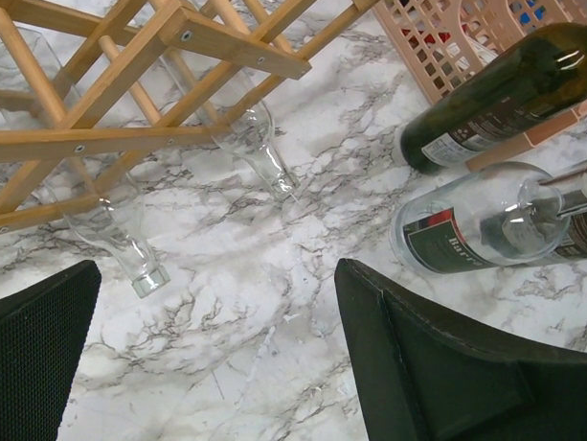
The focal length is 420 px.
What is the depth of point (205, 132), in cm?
40.4
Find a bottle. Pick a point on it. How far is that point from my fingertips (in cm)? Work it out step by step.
Where the fingertips would meet: pixel (216, 268), depth ≈ 14.9 cm
Bottle: pixel (547, 72), depth ≈ 33.3 cm
Forward = object depth − fingertip depth = 33.3 − 14.9 = 18.4 cm
Right of the fingertips ≈ 26.0 cm
Down from the fingertips ≈ -13.5 cm
Total distance = √(forward² + right² + down²) = √(18.4² + 26.0² + (-13.5)²) = 34.6 cm
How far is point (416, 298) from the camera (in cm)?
10.6
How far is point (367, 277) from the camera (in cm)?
12.1
